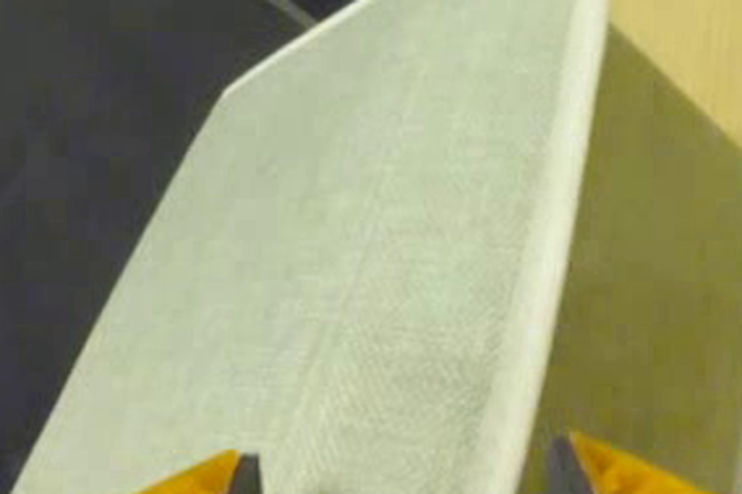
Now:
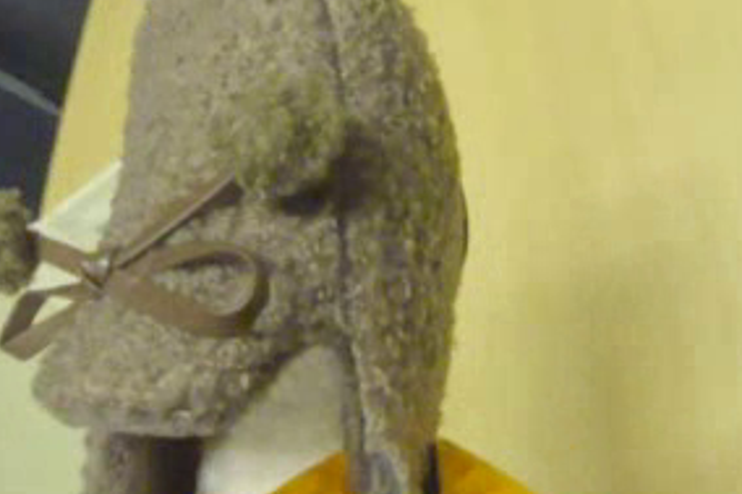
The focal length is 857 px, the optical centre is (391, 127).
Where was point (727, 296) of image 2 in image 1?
out of view
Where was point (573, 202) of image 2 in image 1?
out of view
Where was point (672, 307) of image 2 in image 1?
out of view
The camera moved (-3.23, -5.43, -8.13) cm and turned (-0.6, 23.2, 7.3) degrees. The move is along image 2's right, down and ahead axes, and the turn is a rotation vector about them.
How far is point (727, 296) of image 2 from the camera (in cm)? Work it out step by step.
Match in image 1: out of view, so can't triangulate
Estimated depth: about 34.2 cm
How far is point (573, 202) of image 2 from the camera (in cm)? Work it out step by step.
Match in image 1: out of view, so can't triangulate
Estimated depth: about 41.9 cm
